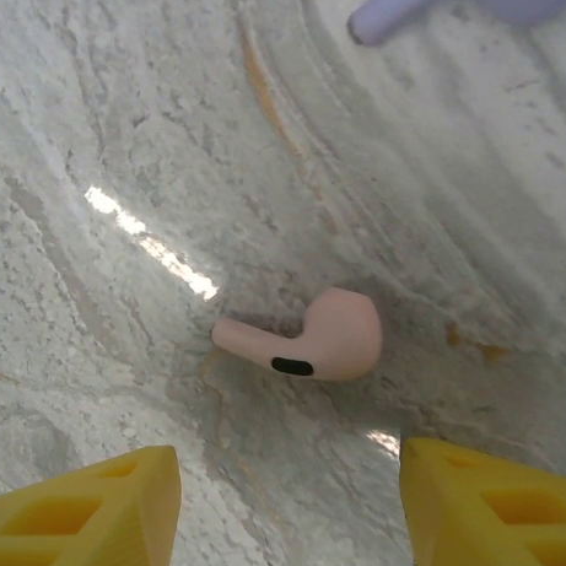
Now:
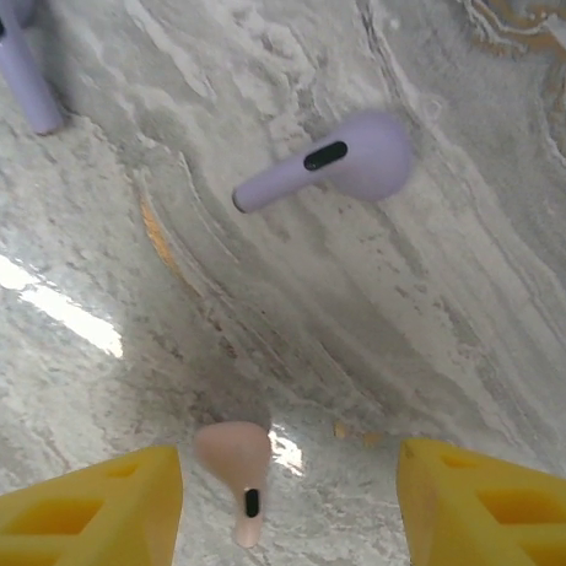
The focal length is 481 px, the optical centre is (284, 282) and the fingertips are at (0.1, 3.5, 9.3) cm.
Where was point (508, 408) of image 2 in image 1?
out of view
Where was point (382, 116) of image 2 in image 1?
out of view
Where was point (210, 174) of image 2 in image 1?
[324, 4]
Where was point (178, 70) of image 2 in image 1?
out of view
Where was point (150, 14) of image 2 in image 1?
out of view
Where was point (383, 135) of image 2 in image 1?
out of view
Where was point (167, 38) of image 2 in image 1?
out of view
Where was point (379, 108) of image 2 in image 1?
out of view
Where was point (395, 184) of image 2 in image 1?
out of view
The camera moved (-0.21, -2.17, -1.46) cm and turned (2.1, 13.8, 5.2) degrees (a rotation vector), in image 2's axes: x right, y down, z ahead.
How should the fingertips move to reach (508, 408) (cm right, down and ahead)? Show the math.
Same point in image 1: out of view, so can't triangulate
Depth by eye ≈ 10.8 cm
Right of the camera = (x − centre x) × depth / focal length = (508 − 284) × 10.8 / 481 = 5.0 cm
Down from the camera = (y − centre y) × depth / focal length = (408 − 282) × 10.8 / 481 = 2.8 cm
Offset = (right, down, depth) − fingertips = (5.0, 2.8, 10.8) − (0.1, 3.5, 9.3) = (4.9, -0.7, 1.5) cm
Between the fingers? no
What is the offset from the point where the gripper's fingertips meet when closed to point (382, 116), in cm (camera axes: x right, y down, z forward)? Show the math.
Same point in image 1: out of view, so can't triangulate
Depth by eye ≈ 8.6 cm
Right of the camera = (x − centre x) × depth / focal length = (382 − 284) × 8.6 / 481 = 1.8 cm
Down from the camera = (y − centre y) × depth / focal length = (116 − 282) × 8.6 / 481 = -3.0 cm
Offset = (right, down, depth) − fingertips = (1.8, -3.0, 8.6) − (0.1, 3.5, 9.3) = (1.7, -6.5, -0.7) cm
Between the fingers? no
